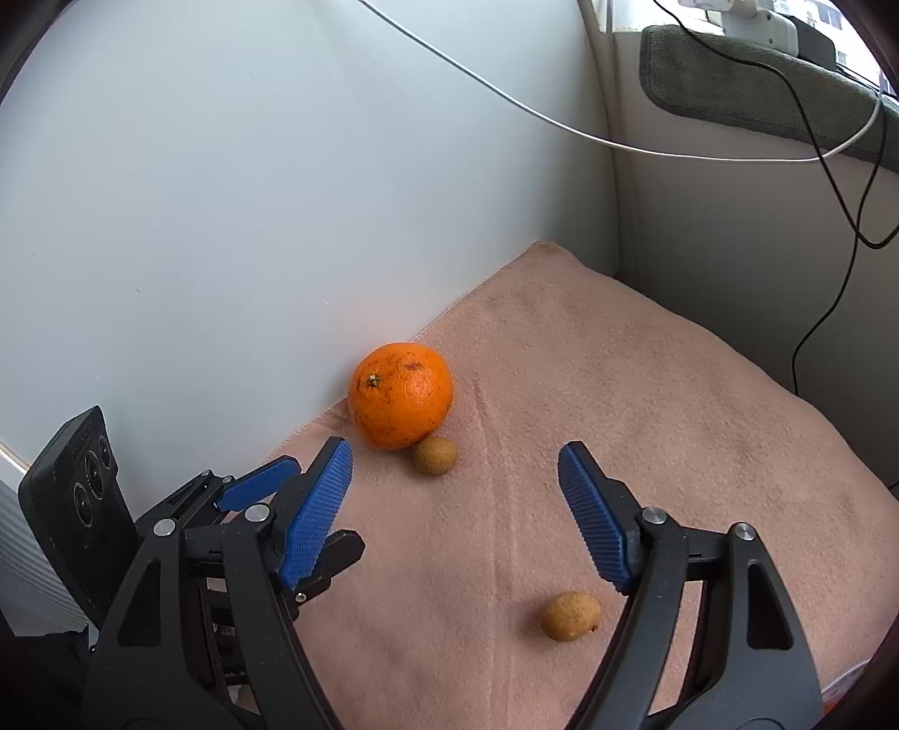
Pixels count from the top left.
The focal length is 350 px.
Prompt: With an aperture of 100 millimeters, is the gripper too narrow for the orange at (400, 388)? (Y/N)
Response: N

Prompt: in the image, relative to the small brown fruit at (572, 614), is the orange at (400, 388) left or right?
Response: left

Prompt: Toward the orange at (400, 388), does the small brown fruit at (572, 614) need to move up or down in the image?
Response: up

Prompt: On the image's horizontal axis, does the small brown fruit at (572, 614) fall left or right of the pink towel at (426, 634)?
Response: right

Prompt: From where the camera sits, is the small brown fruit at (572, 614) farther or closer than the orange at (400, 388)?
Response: closer

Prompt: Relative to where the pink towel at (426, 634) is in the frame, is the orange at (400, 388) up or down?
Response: up

